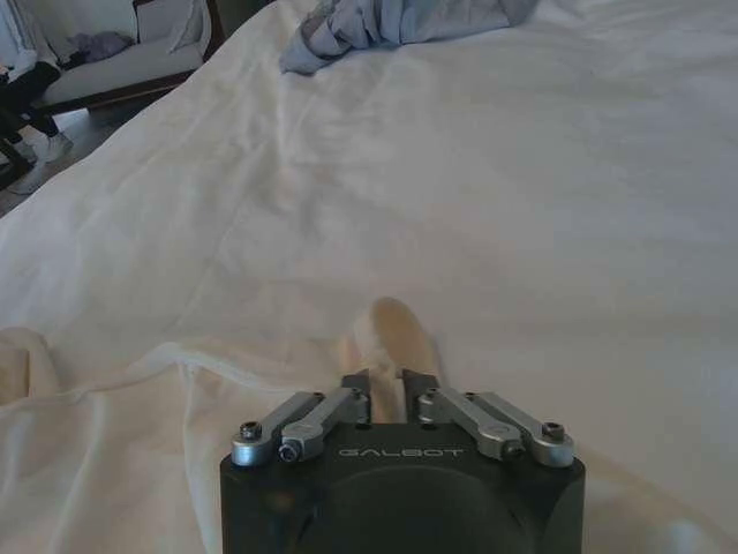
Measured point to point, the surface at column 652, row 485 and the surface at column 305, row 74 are 73.5 cm apart.
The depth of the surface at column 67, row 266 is 45.6 cm.
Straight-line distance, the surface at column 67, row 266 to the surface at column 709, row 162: 56.8 cm.
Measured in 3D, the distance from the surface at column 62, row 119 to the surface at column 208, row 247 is 432.4 cm.
